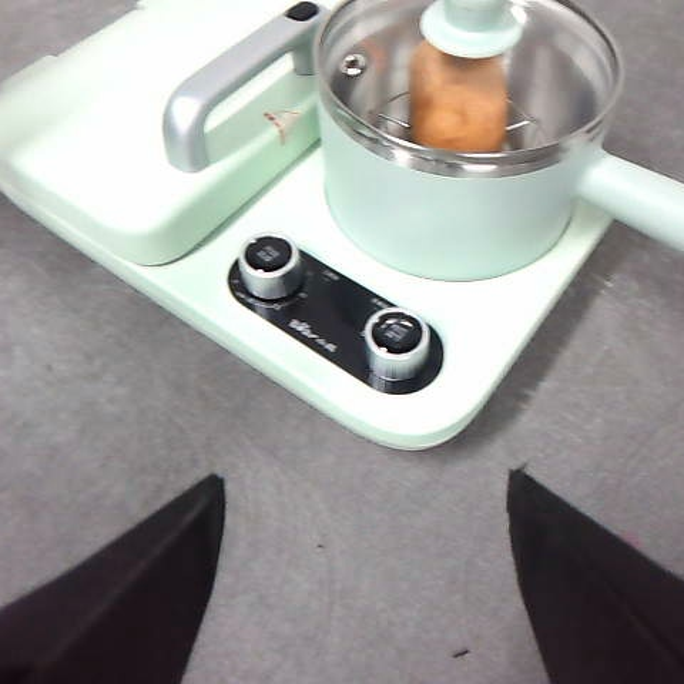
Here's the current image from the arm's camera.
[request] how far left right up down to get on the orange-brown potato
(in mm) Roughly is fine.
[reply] 48 right; 67 up
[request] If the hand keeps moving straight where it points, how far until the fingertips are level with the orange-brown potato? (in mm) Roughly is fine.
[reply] 248
